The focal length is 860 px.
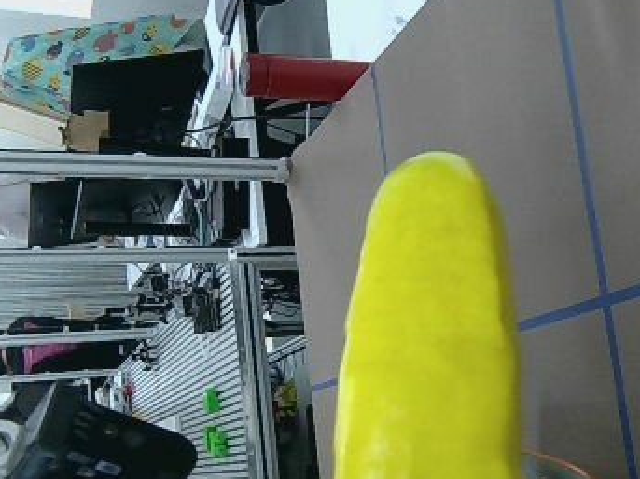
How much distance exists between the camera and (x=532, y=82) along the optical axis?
0.823 metres

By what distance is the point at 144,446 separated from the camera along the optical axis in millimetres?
331

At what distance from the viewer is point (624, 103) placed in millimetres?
700

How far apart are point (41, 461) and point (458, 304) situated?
21.4 cm

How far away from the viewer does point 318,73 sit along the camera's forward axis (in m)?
1.319

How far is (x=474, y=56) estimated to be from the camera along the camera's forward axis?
3.037 feet

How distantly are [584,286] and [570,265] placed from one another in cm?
2.8

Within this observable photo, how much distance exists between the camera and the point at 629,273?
69.2cm

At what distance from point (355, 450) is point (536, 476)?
0.640 metres

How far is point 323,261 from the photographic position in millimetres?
1390

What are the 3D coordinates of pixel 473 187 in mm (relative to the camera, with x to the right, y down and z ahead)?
(29, -10, 164)

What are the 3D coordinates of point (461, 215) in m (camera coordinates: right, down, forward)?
(0.026, -0.004, 0.160)

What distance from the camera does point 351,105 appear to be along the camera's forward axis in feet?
4.147

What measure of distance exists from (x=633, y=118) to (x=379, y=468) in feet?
2.007

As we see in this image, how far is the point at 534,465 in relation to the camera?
733mm

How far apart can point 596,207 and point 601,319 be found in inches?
3.81

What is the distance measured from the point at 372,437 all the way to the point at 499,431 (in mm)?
22

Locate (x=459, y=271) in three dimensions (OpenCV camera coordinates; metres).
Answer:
(0.025, 0.006, 0.154)
